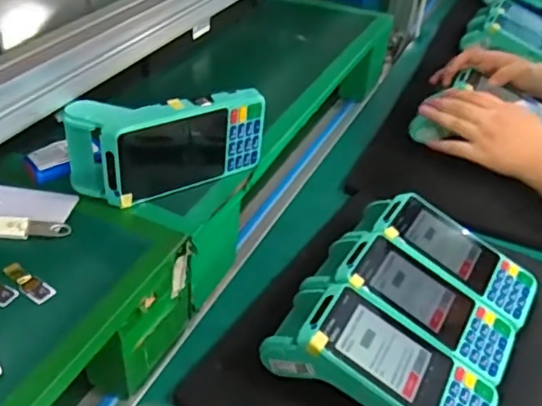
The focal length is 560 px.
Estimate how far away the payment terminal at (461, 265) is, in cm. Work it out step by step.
Edges: (369, 204), (532, 302)
Physical size ≈ 18.3 cm
Apparent size = √((532 − 369)² + (302 − 204)²) = 190 px
Depth = focal length × physical size / apparent size = 560 × 18.3 / 190 = 53.9 cm
